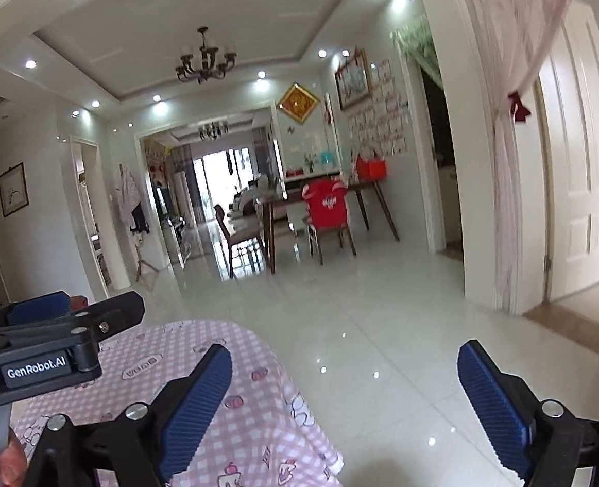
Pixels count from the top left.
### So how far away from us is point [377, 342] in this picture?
I'd say 1.61 m.

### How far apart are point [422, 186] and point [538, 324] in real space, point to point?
It comes to 1.67 m.

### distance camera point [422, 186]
Depth: 2.66 m.

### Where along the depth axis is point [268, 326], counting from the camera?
The camera is 2.08 m from point [268, 326].

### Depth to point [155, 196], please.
4.43 m from the camera.

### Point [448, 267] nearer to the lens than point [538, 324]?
No

